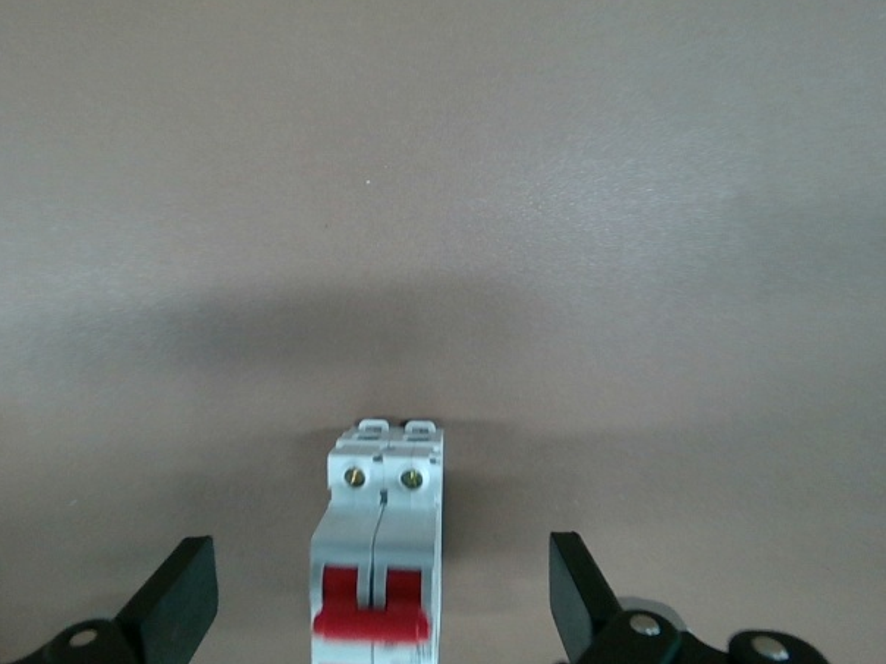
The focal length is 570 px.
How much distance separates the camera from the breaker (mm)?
159 mm.
